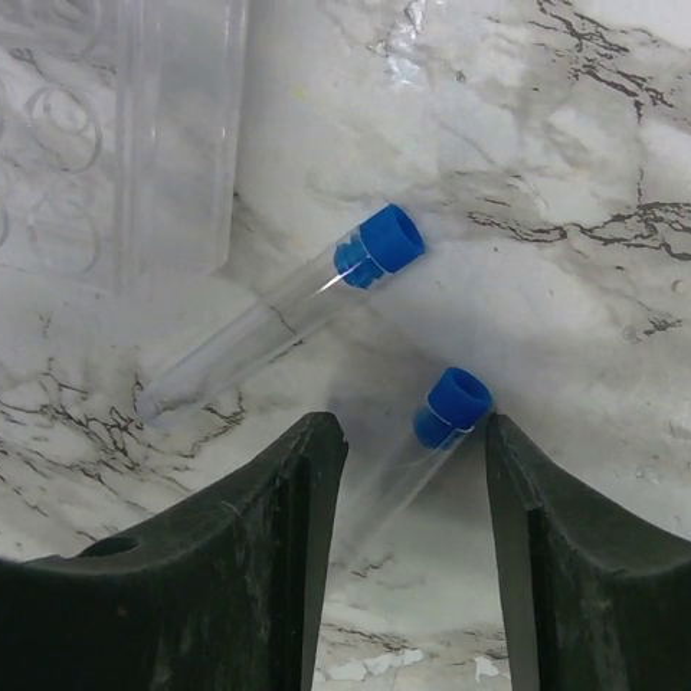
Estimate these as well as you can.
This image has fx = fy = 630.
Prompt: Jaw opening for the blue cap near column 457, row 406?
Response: To grasp the blue cap near column 457, row 406, the gripper must open about 1.3 cm.

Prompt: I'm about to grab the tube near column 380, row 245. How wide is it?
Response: The tube near column 380, row 245 is roughly 1.3 cm across.

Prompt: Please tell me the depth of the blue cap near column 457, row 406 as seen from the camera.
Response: Measured from the camera, the blue cap near column 457, row 406 is 14.3 cm away.

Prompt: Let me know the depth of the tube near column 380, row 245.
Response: The estimated depth of the tube near column 380, row 245 from the camera is 13.0 cm.

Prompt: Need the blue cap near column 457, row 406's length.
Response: The estimated length of the blue cap near column 457, row 406 is 2.1 cm.

